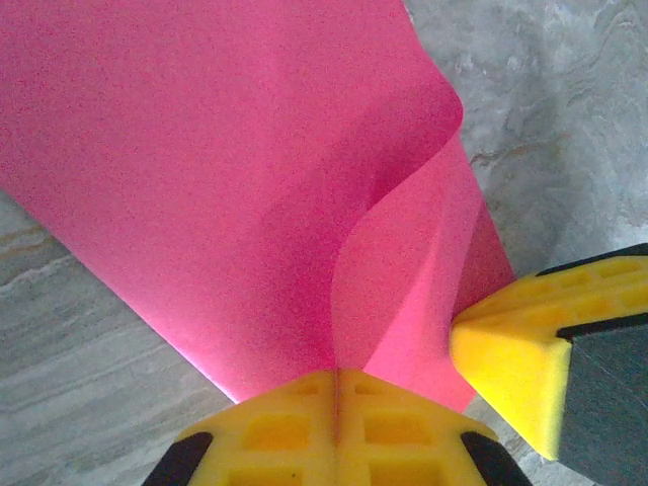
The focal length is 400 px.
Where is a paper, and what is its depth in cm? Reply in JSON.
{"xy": [250, 164], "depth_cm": 8.7}
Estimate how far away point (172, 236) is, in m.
0.08
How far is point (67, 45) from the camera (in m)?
0.07
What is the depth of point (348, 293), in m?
0.11
